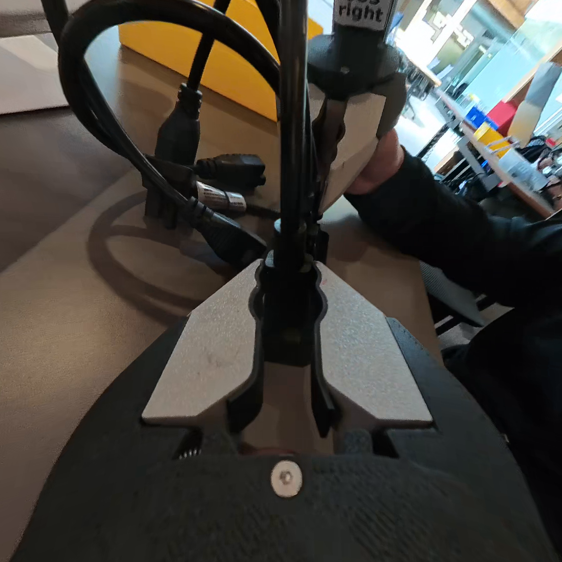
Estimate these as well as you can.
Length of the straight line joining the brown table at pixel (34, 316) and the dark sleeve at pixel (456, 228)? Measure in cm. No need to be exact.
40 centimetres
Estimate the distance between the camera and the brown table at pixel (34, 316). Measure in cm. No need to be exact.
14 centimetres
depth of the spot at pixel (457, 399)
Measure in cm. No need to be exact.
7 centimetres
I'm wondering how far the spot at pixel (397, 84) is from the spot at pixel (457, 399). Measure in cm. No need to be exact.
22 centimetres
Any idea how far the spot at pixel (251, 408) is from the spot at pixel (17, 236)? Measure in cm. No need to be exact.
17 centimetres
How far away from the viewer does the spot at pixel (251, 408) sit? Measure in cm. No need to be exact.
7 centimetres
What is the true 3D distance from the spot at pixel (550, 226) to the spot at pixel (82, 387)? Measure in cm. No need to be exact.
52 centimetres
